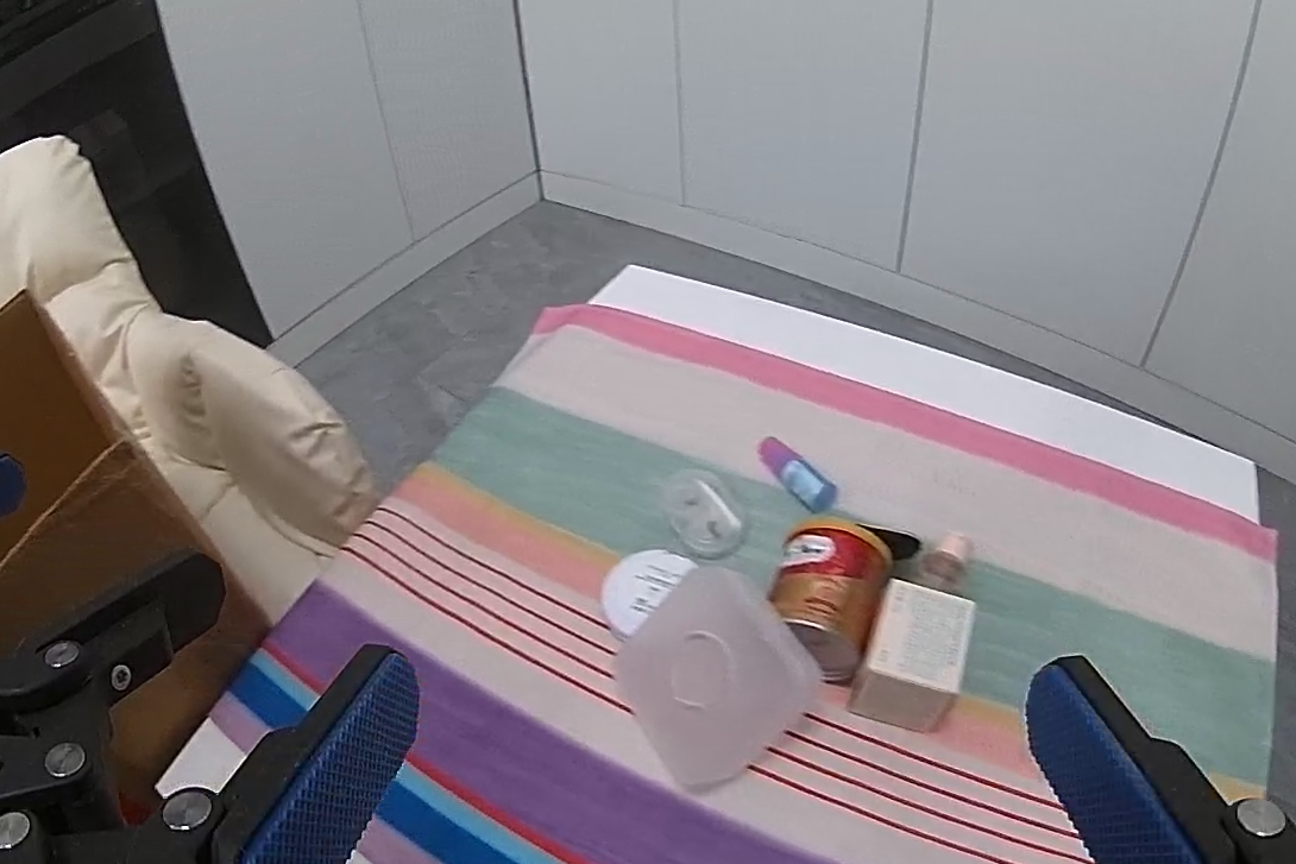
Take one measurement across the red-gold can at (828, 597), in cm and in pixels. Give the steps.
True span ≈ 5.1 cm
Edge pixels: (774, 579), (876, 613)
Span in pixels = sqrt((876 - 774)^2 + (613 - 579)^2) = 108 px
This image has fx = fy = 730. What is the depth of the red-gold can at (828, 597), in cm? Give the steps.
Distance from the camera = focal length * true span / span in pixels = 730 * 5.1 / 108 = 34.5 cm
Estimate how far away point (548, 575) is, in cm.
40.2
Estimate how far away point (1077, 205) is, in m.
0.986
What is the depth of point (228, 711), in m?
0.329
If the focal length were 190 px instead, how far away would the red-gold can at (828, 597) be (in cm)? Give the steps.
Distance from the camera = focal length * true span / span in pixels = 190 * 5.1 / 108 = 9.0 cm
